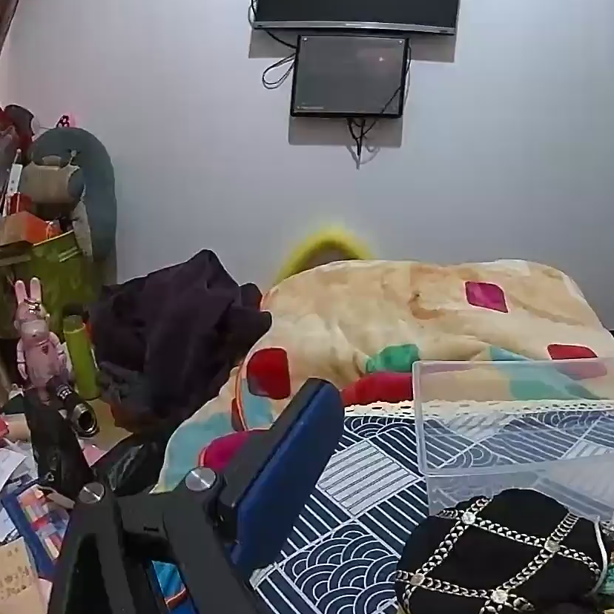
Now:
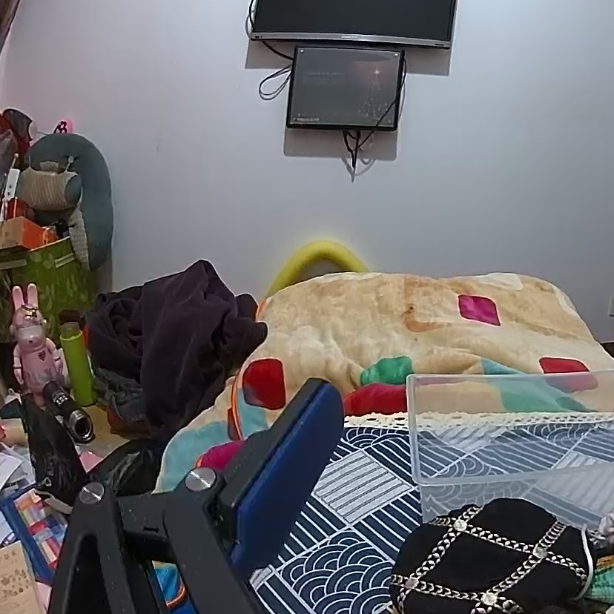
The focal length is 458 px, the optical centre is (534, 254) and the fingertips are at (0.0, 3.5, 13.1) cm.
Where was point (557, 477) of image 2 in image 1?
[568, 467]
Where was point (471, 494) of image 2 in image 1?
[479, 485]
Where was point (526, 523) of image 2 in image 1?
[537, 515]
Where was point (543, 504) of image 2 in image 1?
[555, 495]
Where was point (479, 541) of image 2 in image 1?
[488, 535]
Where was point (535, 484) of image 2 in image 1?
[546, 474]
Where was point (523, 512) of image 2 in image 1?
[533, 503]
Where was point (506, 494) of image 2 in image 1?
[516, 485]
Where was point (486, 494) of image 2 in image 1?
[495, 485]
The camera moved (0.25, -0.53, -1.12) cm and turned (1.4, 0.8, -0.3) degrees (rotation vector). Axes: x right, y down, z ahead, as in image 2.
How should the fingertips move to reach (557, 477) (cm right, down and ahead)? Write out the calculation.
Same point in image 1: (568, 467)
Lens distortion: too large to triangulate
Depth ≈ 28.1 cm
Right of the camera ≈ 1.5 cm
Down from the camera ≈ 15.0 cm
Offset = (right, down, depth) − fingertips = (1.5, 15.0, 28.1) − (0.0, 3.5, 13.1) = (1.5, 11.5, 15.0) cm
Between the fingers? no
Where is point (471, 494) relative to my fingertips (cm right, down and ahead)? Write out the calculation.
Same point in image 1: (479, 485)
Lens distortion: too large to triangulate
Depth ≈ 26.7 cm
Right of the camera ≈ -4.1 cm
Down from the camera ≈ 15.7 cm
Offset = (right, down, depth) − fingertips = (-4.1, 15.7, 26.7) − (0.0, 3.5, 13.1) = (-4.1, 12.2, 13.6) cm
Between the fingers? no
